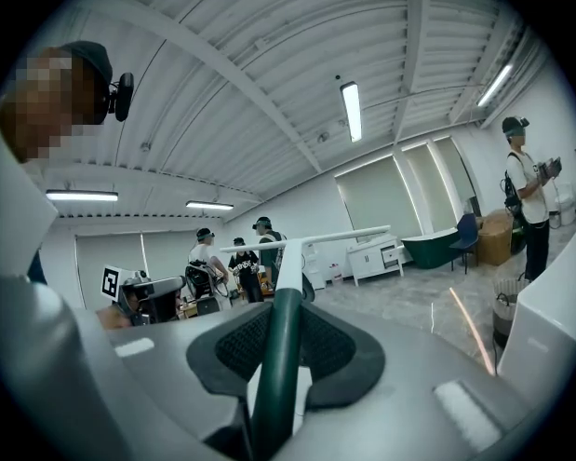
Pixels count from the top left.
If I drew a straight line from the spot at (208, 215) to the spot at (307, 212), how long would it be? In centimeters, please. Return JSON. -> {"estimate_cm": 307.0}
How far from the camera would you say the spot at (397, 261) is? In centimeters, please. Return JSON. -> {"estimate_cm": 225.2}
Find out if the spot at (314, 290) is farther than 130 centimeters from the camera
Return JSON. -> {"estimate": true}
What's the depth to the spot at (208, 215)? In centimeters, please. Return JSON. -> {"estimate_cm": 411.0}
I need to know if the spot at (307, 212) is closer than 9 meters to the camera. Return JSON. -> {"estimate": true}
